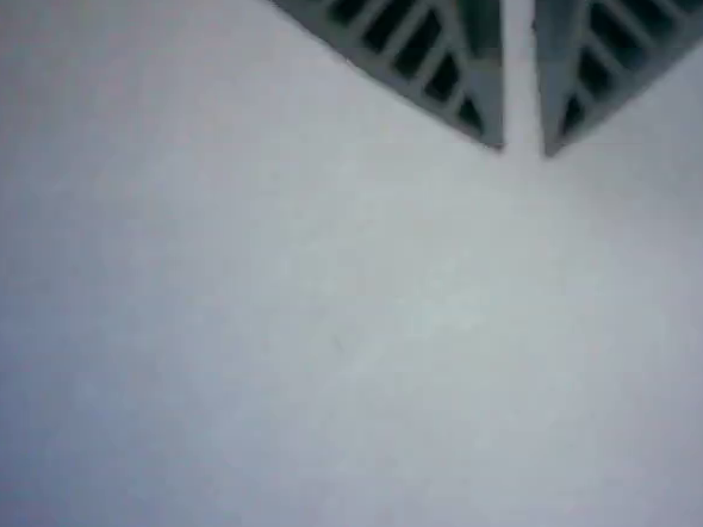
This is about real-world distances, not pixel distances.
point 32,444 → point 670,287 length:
8 inches
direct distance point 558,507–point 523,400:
1 inch
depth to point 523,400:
6 inches
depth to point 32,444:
6 inches
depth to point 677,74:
8 inches
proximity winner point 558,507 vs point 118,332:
point 558,507
